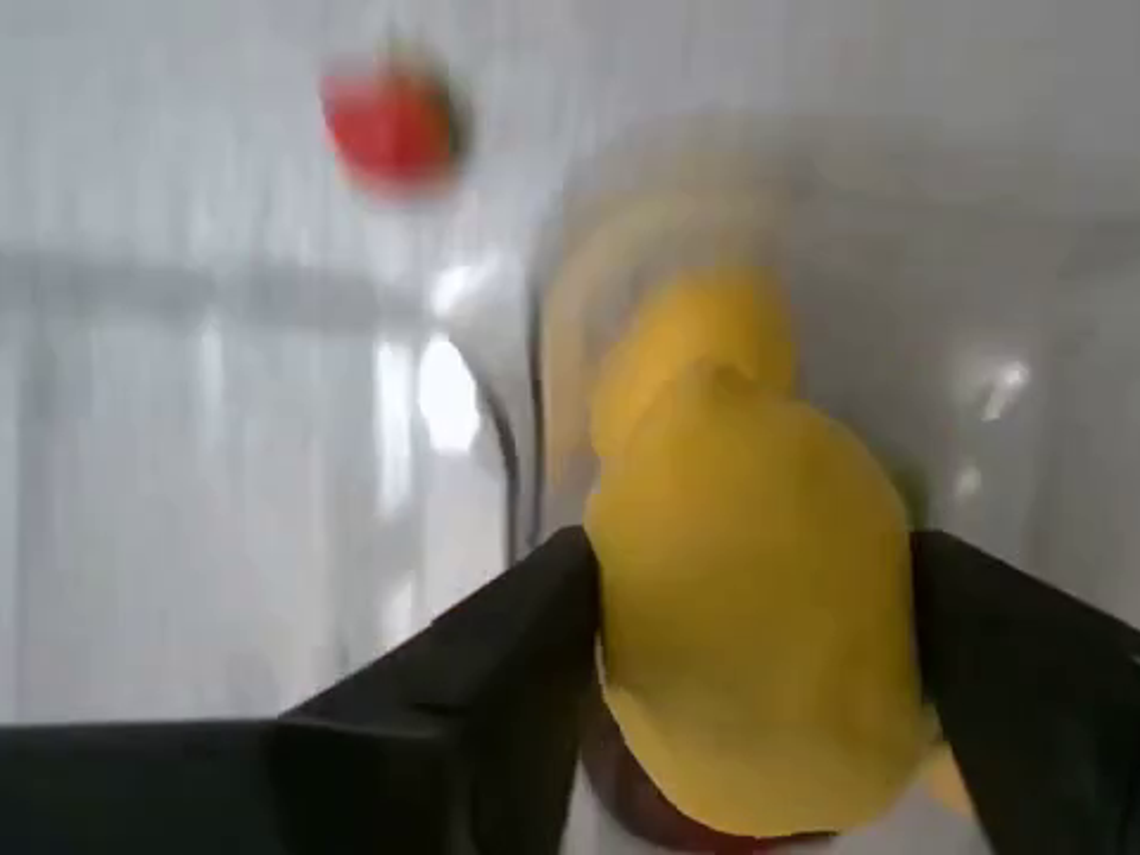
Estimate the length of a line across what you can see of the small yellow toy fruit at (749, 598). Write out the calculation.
Actual size ≈ 3.9 cm
Endpoints: (605, 615), (909, 581)
Size in pixels = √((909 - 605)² + (615 - 581)²) = 306 px
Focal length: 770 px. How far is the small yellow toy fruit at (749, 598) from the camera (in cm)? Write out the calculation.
Depth = focal length · actual size / size in pixels = 770 · 3.9 / 306 = 9.8 cm
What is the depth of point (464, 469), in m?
0.236
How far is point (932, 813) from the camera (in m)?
0.267
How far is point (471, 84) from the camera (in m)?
0.221
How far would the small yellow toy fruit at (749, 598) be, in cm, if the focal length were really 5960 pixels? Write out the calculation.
Depth = focal length · actual size / size in pixels = 5960 · 3.9 / 306 = 76.0 cm
